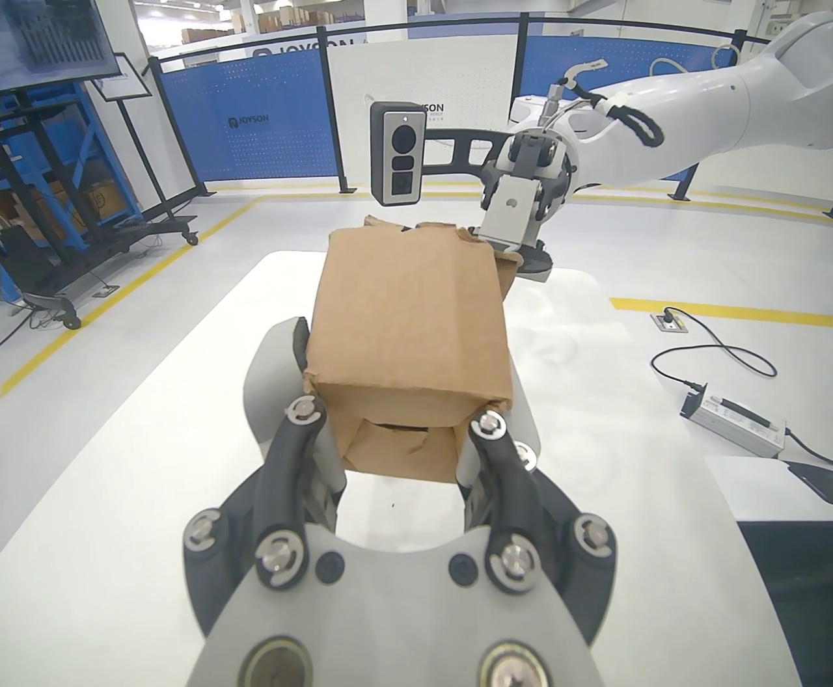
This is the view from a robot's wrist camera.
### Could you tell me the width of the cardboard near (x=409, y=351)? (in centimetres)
7

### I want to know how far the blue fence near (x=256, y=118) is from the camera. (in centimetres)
255

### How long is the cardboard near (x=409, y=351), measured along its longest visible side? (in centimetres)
11

